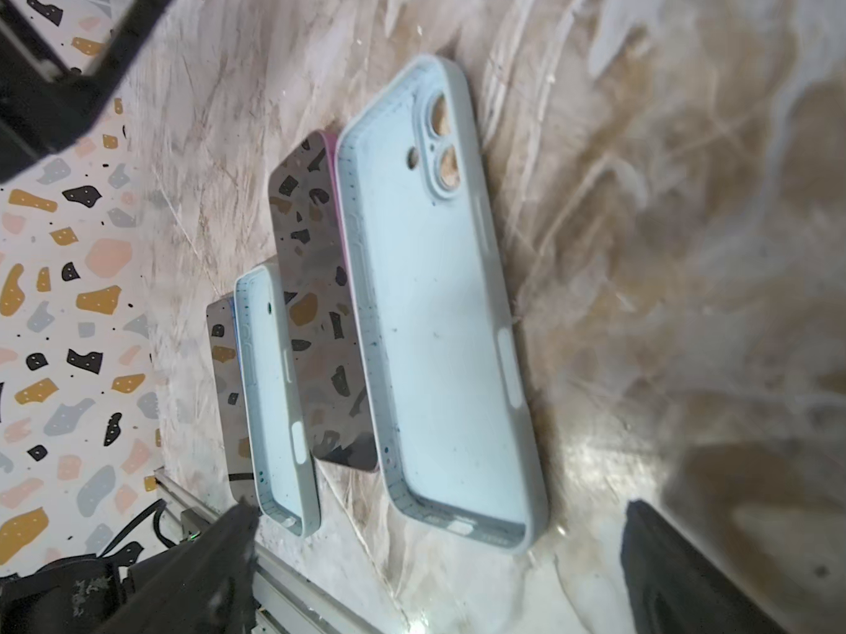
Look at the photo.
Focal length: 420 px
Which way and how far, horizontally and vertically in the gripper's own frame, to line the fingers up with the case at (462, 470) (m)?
right 0.010 m, down 0.034 m
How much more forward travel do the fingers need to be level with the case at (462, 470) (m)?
0.043 m
